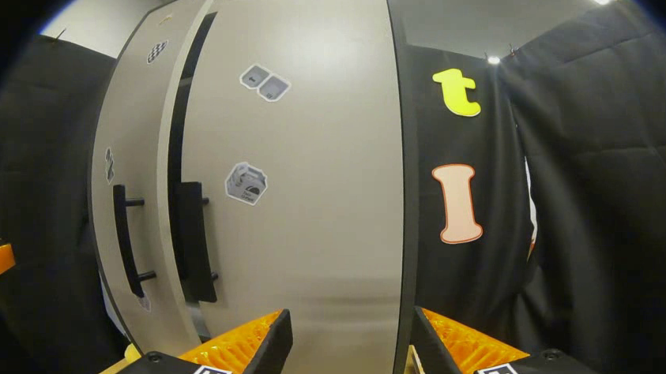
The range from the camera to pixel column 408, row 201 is 10.4in.
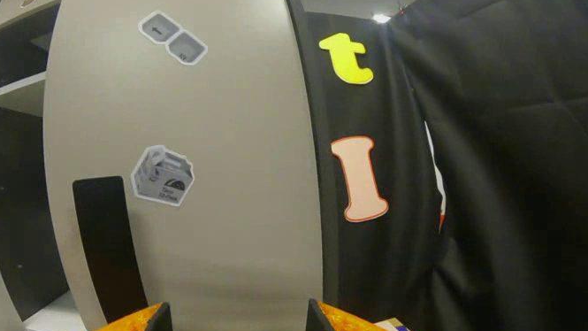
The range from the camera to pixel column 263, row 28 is 11.5in.
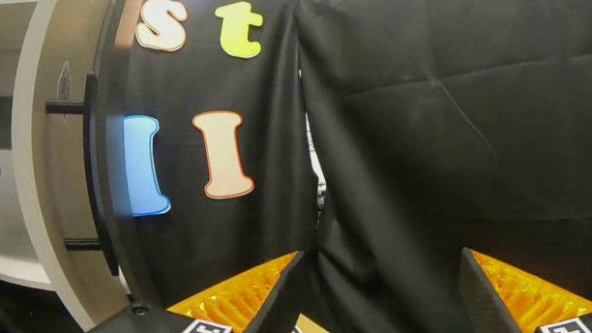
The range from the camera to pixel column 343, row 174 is 40.6in.
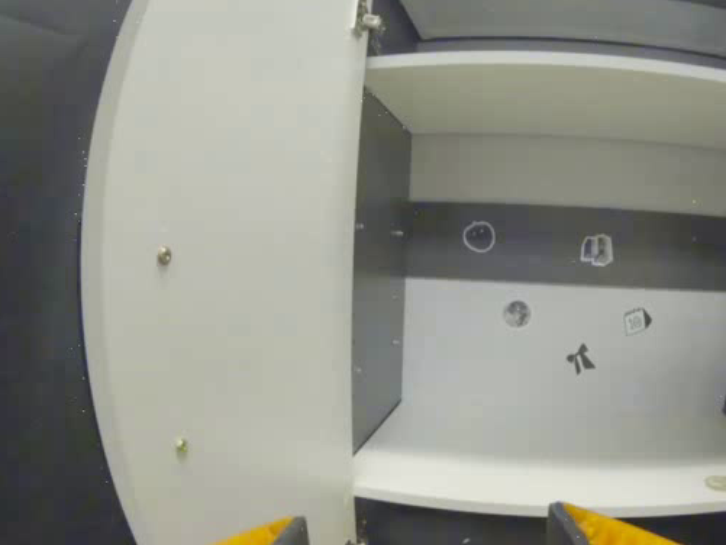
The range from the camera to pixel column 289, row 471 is 11.8in.
